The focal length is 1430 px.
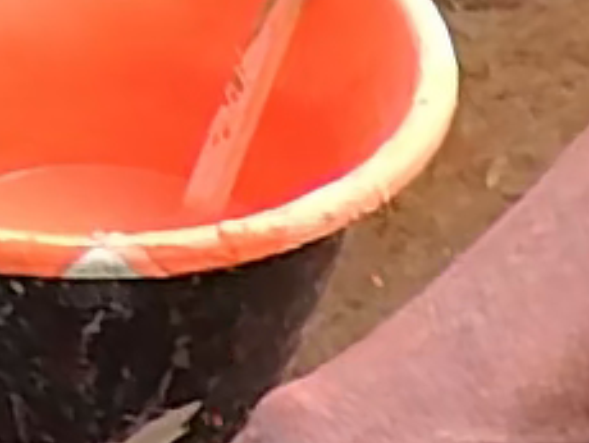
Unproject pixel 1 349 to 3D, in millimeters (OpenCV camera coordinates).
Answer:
(-113, 49, 544)

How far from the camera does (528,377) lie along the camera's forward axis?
267mm

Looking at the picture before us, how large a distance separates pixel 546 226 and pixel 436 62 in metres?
0.29

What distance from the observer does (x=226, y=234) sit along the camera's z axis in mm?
486

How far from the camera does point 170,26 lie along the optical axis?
0.73m

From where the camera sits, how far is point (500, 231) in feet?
0.96

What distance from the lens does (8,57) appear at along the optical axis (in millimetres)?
727

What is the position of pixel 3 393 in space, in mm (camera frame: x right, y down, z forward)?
(-117, 69, 567)

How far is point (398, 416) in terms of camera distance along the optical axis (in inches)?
10.58

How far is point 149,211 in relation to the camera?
73.9 centimetres

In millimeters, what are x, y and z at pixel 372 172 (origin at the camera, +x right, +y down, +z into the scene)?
(28, -17, 518)

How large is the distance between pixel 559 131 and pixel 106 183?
32.4 cm

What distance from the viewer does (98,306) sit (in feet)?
1.69

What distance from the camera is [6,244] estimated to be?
474 millimetres
